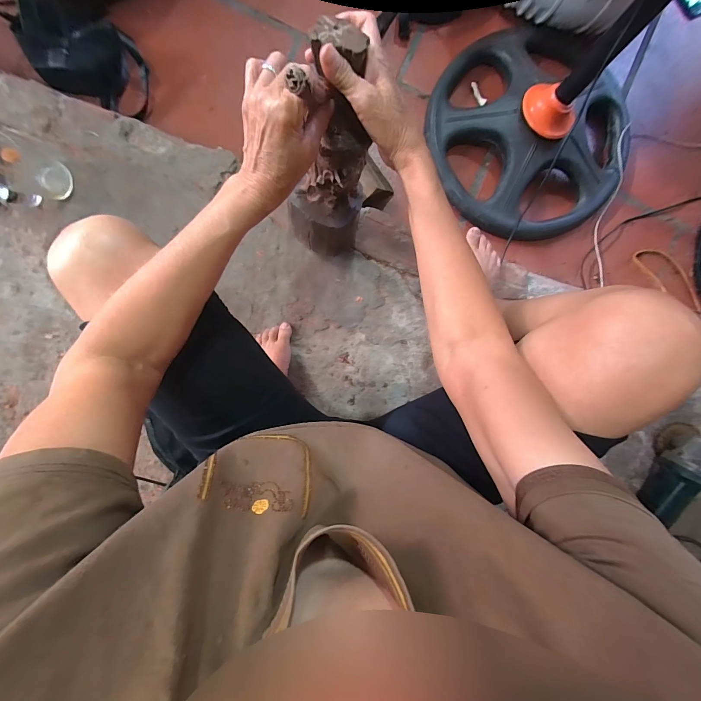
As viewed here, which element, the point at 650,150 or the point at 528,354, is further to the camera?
the point at 650,150

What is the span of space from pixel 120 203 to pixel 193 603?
2.391ft

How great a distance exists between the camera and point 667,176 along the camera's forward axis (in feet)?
2.391

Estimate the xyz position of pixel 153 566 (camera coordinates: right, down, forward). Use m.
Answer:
(-0.093, 0.103, 0.151)

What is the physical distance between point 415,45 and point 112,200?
73.2cm

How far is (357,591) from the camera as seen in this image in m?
0.184

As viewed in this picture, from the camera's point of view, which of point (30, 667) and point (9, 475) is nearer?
point (30, 667)

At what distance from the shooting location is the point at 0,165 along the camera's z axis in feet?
1.801

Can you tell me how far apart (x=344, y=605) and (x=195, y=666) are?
0.247 feet

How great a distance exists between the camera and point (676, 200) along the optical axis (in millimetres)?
720

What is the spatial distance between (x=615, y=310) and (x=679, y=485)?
0.624 metres

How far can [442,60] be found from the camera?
0.709 metres

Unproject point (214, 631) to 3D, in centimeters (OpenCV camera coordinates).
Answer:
(-6.3, 13.0, 14.7)

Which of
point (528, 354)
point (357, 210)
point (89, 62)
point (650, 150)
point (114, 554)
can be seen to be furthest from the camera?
point (650, 150)

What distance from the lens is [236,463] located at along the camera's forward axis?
235mm

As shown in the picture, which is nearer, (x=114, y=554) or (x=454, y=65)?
(x=114, y=554)

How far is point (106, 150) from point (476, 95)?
77.5 cm

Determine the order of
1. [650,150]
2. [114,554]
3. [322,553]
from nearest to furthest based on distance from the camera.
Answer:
1. [114,554]
2. [322,553]
3. [650,150]

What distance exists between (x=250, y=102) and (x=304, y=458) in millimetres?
314

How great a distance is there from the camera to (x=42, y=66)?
0.621 m

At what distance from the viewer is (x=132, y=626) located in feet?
0.431

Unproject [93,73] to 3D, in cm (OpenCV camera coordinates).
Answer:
(-52.5, -56.6, 64.8)

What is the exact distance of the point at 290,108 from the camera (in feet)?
0.897
